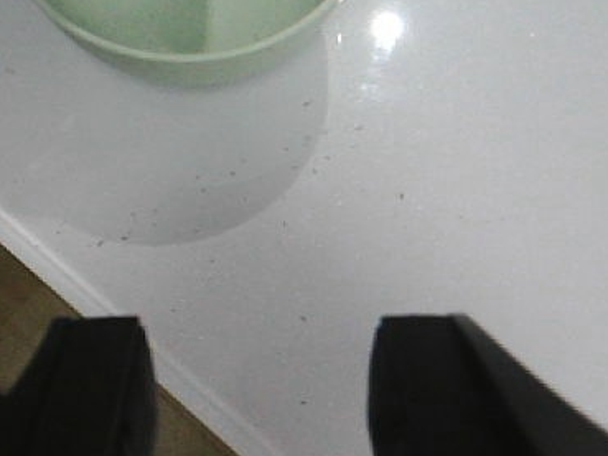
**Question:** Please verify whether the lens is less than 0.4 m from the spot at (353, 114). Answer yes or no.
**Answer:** Yes

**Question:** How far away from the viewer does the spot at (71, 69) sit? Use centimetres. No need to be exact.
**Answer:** The spot at (71, 69) sits about 33 cm away.

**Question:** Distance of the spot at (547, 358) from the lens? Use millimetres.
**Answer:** About 304 mm.

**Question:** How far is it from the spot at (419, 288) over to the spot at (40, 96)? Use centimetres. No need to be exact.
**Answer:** About 17 cm apart.

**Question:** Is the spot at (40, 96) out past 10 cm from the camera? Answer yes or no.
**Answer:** Yes

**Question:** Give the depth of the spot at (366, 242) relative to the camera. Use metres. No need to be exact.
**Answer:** I'd say 0.31 m.

